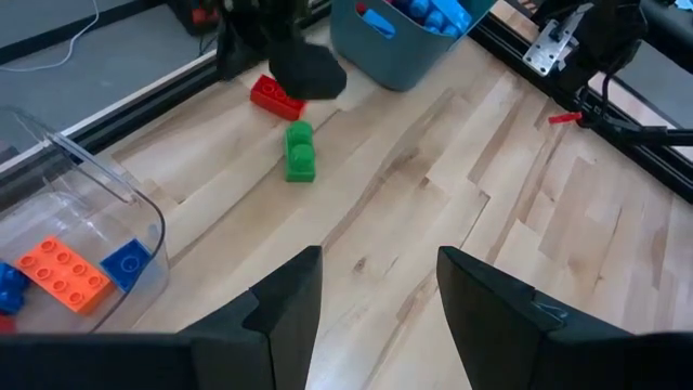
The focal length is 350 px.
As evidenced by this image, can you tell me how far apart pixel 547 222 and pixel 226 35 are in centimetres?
45.9

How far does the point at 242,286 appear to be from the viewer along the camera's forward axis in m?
0.337

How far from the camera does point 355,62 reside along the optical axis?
50.5cm

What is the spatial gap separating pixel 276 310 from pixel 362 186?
36.3 cm

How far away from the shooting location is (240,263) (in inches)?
13.65

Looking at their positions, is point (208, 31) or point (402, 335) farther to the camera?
point (208, 31)

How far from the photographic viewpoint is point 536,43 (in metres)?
0.639

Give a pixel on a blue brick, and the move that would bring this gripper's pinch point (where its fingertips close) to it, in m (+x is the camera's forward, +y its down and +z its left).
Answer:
[128,263], offset (0.192, 0.038, 0.202)

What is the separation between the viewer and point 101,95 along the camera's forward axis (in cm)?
130.1

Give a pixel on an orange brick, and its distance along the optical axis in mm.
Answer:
(65,274), 281 mm

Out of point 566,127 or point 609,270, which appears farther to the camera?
point 566,127

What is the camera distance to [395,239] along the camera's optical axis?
407 mm

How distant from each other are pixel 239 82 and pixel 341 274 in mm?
272

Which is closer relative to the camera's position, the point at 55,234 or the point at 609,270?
the point at 55,234

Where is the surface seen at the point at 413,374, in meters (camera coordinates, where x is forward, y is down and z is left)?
(0.345, 0.174, -0.063)

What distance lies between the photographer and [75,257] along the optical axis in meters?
0.288

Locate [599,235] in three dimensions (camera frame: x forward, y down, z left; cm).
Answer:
(50.5, 5.4, -36.3)

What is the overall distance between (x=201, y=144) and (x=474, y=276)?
0.374m

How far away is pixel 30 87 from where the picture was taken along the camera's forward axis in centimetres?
123.9
